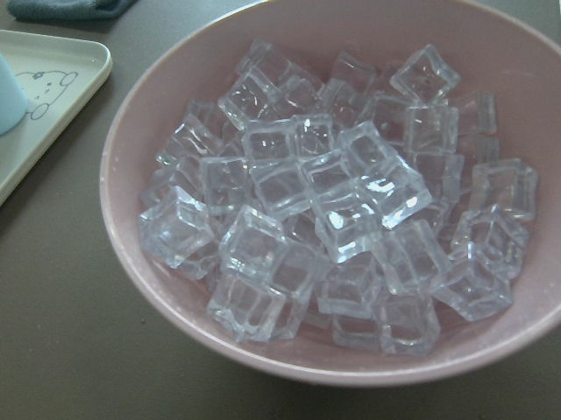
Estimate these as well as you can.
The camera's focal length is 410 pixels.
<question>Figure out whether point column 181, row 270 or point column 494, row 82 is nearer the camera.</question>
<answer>Looks like point column 181, row 270.</answer>
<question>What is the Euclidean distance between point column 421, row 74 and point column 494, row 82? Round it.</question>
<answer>That's roughly 4 centimeters.</answer>
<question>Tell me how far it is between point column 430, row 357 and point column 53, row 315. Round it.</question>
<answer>approx 20 centimeters</answer>
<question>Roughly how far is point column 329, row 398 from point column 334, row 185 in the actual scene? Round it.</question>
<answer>Approximately 10 centimeters.</answer>
